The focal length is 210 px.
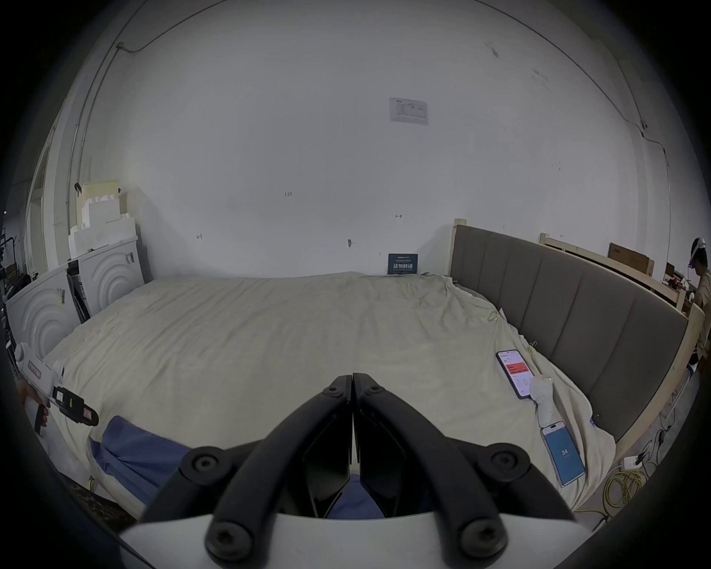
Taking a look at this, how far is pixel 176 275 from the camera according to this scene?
1180 mm

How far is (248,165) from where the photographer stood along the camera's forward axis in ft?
3.20

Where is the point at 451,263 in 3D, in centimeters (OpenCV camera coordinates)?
(52.8, -12.1, 107.9)

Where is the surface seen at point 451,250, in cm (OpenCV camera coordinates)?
(55.1, -20.0, 112.9)

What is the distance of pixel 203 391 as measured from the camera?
1.187 ft

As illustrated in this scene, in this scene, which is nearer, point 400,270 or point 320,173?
point 320,173

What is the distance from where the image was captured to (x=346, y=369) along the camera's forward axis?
481 millimetres

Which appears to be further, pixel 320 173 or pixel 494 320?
pixel 320 173

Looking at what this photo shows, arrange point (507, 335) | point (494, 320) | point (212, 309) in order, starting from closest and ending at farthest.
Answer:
point (507, 335), point (494, 320), point (212, 309)

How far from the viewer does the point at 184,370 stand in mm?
404

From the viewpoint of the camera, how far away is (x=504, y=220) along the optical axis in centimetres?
112.3

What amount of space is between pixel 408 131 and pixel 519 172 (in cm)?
82.3

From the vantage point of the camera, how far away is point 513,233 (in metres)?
1.15

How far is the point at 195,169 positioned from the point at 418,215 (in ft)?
4.67

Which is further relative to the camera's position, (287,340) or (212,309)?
(212,309)

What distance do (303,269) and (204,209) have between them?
76.4cm

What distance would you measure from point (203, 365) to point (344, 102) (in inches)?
52.80

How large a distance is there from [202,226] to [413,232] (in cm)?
131.3

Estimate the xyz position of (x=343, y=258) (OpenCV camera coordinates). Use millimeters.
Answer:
(-71, -154, 1187)

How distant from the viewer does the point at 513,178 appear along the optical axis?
102.0 centimetres

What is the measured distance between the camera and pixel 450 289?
87.4 centimetres

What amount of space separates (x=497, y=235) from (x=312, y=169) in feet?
3.13

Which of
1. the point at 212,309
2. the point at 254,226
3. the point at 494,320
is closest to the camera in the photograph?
the point at 494,320
